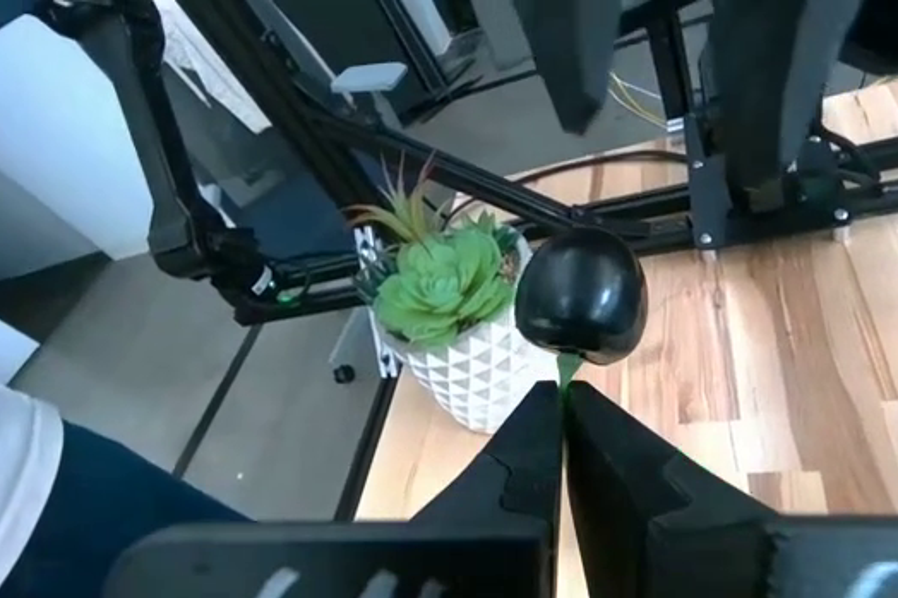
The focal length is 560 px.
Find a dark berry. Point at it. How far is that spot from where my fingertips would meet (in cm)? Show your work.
Where the fingertips would meet: pixel (568, 403), depth ≈ 10.9 cm
Dark berry: pixel (581, 297), depth ≈ 10.5 cm
Ahead = object depth - fingertip depth = 10.5 - 10.9 = -0.4 cm
Right of the fingertips ≈ 0.2 cm
Down from the fingertips ≈ -2.1 cm
Straight-line distance = √(ahead² + right² + down²) = √((-0.4)² + 0.2² + (-2.1)²) = 2.1 cm
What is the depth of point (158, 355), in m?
2.554
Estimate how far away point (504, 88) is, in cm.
277.3
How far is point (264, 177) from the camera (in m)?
1.707
